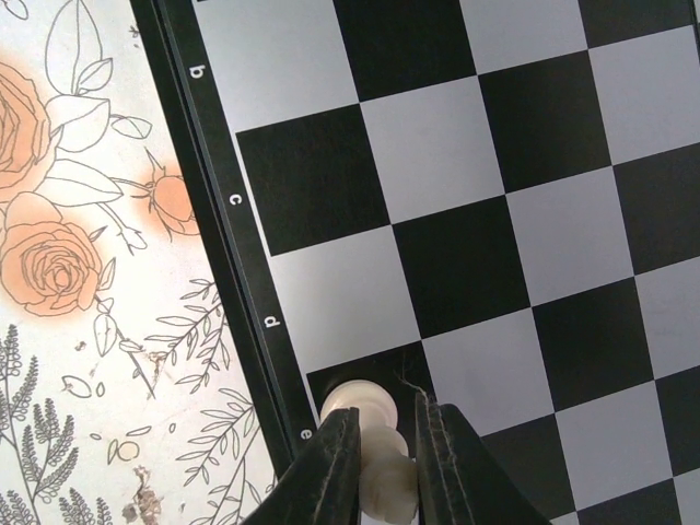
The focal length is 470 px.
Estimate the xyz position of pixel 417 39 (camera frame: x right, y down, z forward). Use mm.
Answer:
(17, -56, 118)

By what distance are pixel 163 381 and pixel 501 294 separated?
9.9cm

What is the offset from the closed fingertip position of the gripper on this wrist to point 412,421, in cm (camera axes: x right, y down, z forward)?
(0.8, 0.8, 3.1)

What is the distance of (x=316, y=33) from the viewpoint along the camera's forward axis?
11.7cm

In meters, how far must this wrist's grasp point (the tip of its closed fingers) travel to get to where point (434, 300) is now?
0.04

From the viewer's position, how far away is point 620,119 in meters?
0.12

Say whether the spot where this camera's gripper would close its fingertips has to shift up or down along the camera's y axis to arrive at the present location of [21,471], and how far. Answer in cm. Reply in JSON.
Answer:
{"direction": "down", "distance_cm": 2.5}

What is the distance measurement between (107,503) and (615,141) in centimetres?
17.7

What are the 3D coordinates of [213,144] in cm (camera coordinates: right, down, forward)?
(-3.3, -2.9, 11.8)

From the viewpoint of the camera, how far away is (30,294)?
0.14 meters

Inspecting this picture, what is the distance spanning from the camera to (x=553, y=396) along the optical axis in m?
0.13

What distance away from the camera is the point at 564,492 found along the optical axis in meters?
0.13

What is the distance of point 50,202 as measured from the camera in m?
0.13

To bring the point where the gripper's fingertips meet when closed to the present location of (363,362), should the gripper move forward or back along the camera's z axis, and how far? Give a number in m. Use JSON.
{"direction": "forward", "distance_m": 0.029}

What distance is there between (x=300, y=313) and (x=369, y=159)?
0.142 feet

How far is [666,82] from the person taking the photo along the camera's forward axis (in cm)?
12.2

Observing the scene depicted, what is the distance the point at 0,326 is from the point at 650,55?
193 millimetres

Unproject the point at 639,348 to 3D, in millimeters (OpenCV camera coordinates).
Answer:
(83, 25, 128)

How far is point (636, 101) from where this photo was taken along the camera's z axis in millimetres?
122

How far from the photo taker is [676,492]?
5.20 inches

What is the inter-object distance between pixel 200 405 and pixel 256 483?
0.03 meters
